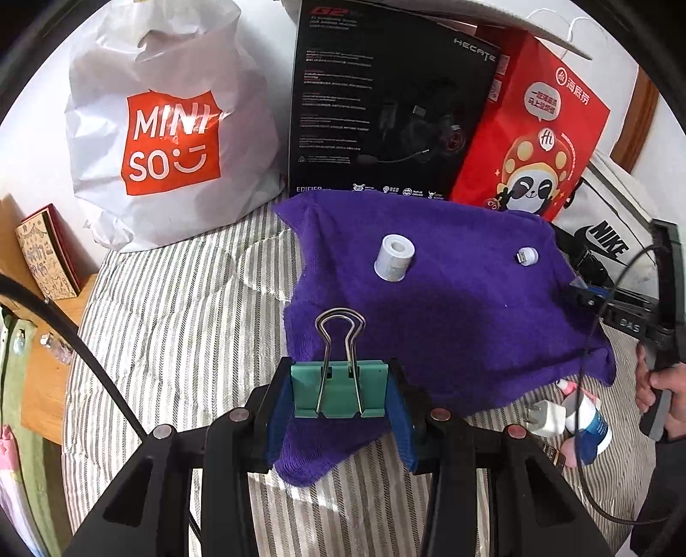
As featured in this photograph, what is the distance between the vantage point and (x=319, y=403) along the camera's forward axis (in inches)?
4.23

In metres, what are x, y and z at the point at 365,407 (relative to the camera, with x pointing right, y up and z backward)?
(0.012, -0.049, -0.110)

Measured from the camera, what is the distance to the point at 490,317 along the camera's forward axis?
0.222 m

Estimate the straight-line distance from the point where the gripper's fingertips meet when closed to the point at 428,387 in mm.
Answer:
86

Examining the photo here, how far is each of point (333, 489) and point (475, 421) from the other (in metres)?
0.117

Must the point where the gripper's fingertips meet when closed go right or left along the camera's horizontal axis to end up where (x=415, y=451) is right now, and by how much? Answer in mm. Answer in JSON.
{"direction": "right", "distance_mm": 23}

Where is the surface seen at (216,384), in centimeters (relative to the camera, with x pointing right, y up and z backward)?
(-8.8, -6.3, -16.7)

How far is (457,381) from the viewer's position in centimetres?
18.1

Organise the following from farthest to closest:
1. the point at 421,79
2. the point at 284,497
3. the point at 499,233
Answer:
1. the point at 499,233
2. the point at 421,79
3. the point at 284,497

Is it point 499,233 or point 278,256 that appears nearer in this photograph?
point 278,256

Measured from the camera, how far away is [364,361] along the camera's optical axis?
11.2 cm

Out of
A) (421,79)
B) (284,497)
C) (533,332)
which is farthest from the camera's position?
(533,332)

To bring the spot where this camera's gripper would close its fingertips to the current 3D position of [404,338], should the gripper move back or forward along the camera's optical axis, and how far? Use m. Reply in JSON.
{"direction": "forward", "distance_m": 0.069}

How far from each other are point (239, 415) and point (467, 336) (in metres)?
0.196

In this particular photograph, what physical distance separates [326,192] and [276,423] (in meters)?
0.220

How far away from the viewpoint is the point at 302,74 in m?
0.171

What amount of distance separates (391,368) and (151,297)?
21.7cm

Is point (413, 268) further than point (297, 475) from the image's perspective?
Yes

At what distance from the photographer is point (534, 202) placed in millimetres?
297

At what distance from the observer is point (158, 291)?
0.666 feet

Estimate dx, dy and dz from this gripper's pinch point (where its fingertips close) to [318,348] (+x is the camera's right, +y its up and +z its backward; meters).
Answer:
(-0.011, 0.004, -0.023)

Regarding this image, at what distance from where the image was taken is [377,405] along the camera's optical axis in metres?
0.110

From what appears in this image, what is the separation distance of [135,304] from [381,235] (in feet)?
0.831

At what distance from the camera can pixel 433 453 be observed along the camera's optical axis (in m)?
0.063

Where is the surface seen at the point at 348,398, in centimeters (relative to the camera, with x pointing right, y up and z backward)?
(0.4, -4.4, -10.8)

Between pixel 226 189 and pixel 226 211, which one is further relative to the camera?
pixel 226 211

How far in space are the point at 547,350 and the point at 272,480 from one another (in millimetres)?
277
